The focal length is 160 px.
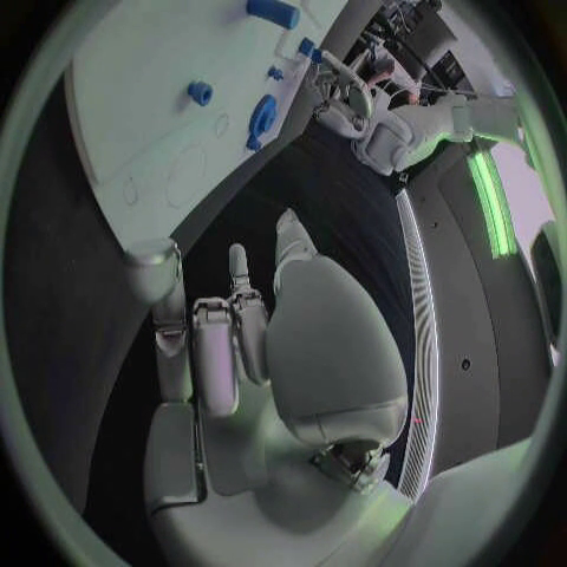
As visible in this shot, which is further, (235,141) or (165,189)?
(235,141)

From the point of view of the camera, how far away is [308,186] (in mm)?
1113

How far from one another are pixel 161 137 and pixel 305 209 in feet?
3.351

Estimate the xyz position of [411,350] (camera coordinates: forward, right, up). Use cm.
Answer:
(113.7, 122.6, -50.6)

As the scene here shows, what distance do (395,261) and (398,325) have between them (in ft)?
1.797

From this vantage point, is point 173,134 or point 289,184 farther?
point 289,184

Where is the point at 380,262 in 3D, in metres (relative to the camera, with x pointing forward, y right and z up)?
(1.242, 0.892, 0.137)

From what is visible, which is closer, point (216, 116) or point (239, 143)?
point (216, 116)

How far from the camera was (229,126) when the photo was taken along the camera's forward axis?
150 mm

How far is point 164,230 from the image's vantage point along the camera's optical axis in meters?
0.148

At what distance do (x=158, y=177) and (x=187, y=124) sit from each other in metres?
0.043

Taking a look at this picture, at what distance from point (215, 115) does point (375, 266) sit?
136.8 centimetres

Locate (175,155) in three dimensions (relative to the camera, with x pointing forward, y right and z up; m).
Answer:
(0.104, -0.090, 0.088)

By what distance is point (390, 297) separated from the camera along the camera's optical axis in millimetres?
1181

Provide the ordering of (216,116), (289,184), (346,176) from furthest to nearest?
(346,176) > (289,184) > (216,116)

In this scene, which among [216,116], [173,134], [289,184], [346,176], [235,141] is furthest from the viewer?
[346,176]

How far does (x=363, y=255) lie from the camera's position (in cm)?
114.8

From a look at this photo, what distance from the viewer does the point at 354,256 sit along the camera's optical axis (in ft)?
3.606

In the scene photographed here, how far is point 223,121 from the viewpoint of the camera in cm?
13.4

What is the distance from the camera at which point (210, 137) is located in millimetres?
133

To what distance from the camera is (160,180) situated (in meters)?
0.104

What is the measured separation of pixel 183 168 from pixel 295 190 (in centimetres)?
102.5

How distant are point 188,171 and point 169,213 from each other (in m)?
0.040
